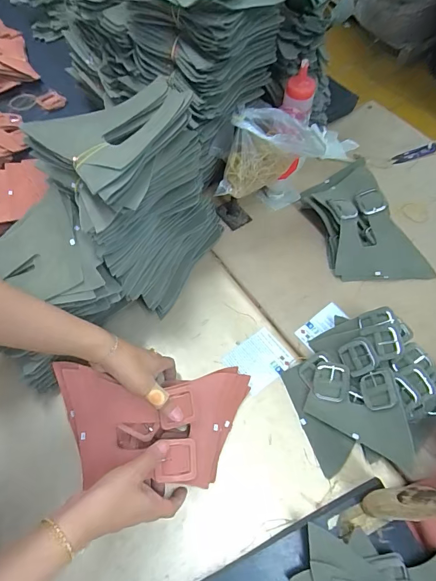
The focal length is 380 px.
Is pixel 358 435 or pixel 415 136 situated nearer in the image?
pixel 358 435

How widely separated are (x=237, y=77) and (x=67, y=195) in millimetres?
294

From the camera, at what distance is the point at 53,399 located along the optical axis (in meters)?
0.54

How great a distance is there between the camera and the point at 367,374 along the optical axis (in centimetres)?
49.9

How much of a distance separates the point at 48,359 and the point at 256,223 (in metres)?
0.40

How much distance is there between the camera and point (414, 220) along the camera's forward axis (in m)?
0.69

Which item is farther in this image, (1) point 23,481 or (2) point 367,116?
(2) point 367,116

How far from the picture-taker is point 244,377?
54.4 centimetres

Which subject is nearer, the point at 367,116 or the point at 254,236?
the point at 254,236

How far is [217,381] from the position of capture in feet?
1.72

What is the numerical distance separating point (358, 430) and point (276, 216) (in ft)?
1.23

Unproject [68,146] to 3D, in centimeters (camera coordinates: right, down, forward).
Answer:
(-17.8, -17.1, 44.6)

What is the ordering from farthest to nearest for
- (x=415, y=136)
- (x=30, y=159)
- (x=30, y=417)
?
(x=415, y=136), (x=30, y=159), (x=30, y=417)

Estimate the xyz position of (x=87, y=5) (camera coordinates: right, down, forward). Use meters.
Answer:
(-0.187, -0.410, 0.537)

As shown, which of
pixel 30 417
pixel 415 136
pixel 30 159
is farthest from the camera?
pixel 415 136

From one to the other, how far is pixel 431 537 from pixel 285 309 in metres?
0.33

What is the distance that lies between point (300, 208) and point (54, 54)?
674 millimetres

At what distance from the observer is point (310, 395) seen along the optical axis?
527 mm

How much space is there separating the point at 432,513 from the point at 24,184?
0.70m

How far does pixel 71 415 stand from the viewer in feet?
1.63

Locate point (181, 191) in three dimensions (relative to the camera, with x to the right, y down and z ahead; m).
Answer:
(-0.049, -0.136, 0.520)

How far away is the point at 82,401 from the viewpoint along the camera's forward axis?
47.8 cm

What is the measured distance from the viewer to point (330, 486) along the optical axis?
0.48 metres
